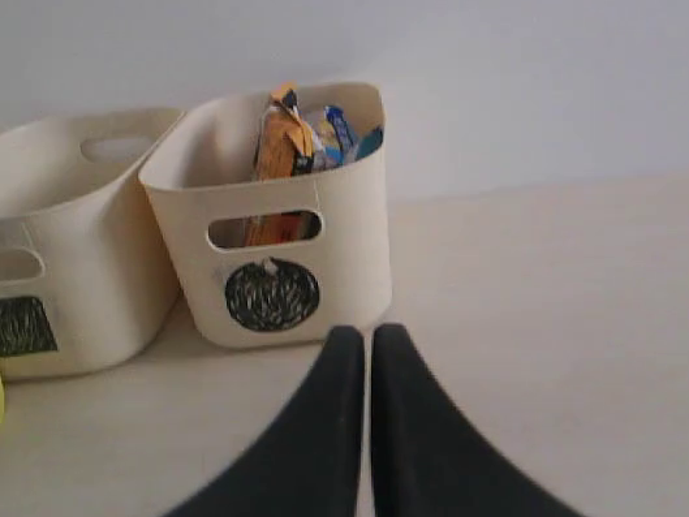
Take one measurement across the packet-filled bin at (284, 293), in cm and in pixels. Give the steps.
Real span ≈ 16.0 cm
Edges: (162, 230), (386, 205)
Span in pixels = √((386 − 162)² + (230 − 205)²) = 225 px
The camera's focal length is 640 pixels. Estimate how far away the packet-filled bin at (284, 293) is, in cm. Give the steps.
Distance = focal length × real span / span in pixels = 640 × 16.0 / 225 = 45.5 cm
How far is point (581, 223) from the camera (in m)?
0.618
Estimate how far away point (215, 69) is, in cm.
63.6
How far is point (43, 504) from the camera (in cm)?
38.1
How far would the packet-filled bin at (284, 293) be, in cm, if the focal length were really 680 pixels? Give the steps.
Distance = focal length × real span / span in pixels = 680 × 16.0 / 225 = 48.4 cm
